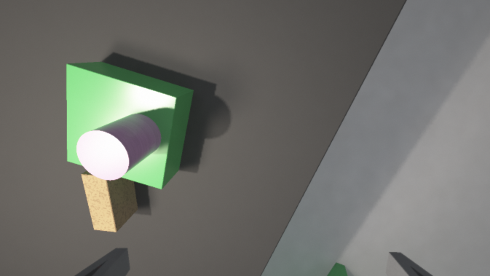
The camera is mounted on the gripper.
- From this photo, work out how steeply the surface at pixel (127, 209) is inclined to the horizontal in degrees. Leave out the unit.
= 90
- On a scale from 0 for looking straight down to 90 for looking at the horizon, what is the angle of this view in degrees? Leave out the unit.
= 21
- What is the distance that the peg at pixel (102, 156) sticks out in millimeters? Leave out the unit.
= 63
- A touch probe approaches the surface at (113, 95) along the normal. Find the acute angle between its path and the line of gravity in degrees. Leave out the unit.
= 0
